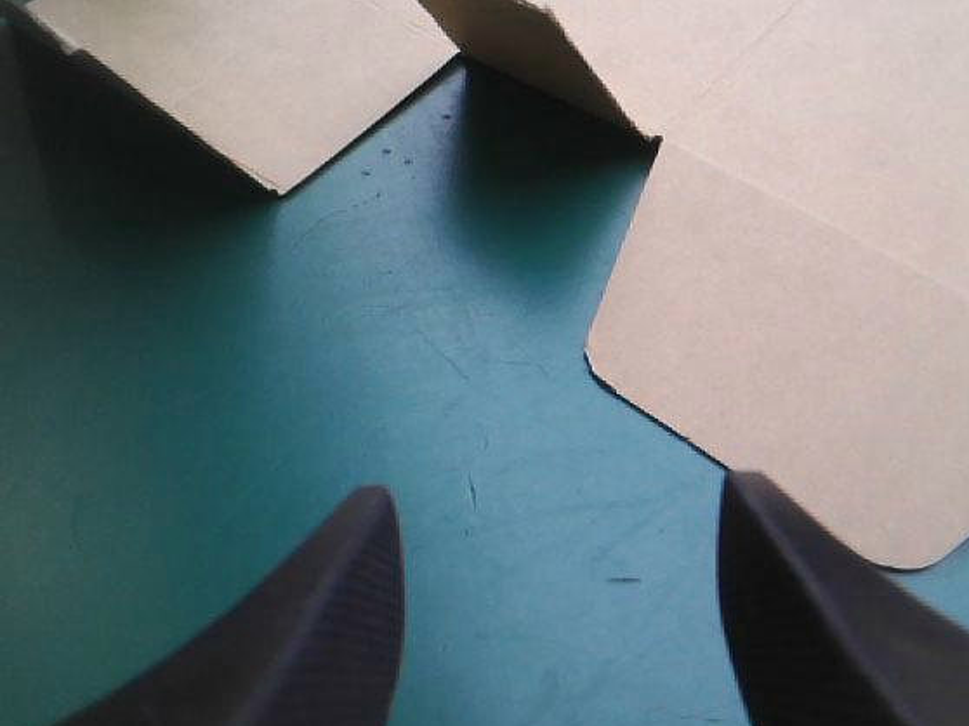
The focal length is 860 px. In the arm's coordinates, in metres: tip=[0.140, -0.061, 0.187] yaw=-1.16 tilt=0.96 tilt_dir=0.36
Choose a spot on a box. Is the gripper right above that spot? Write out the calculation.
Box: at (867, 204)
Where the gripper would land: (528, 710)
Error right in the image ≈ 0.128 m
Error up in the image ≈ 0.170 m
Image right, in the arm's axes = (cos(yaw), sin(yaw)) = (cos(-1.16), sin(-1.16)) = (0.399, -0.917)
Image up, in the arm's axes = (-sin(yaw), cos(yaw)) = (0.917, 0.399)
Move = error right * image right + error up * image up = 0.128 * (0.399, -0.917) + 0.170 * (0.917, 0.399) = (0.207, -0.050) m
Goal = tip + move = (0.140, -0.061) + (0.207, -0.050) = (0.347, -0.111) m
Distance to move = sqrt(0.207^2 + (-0.050)^2) = 0.213 m
Lined up (within 0.02 m)? 0.213 >= 0.02, so no
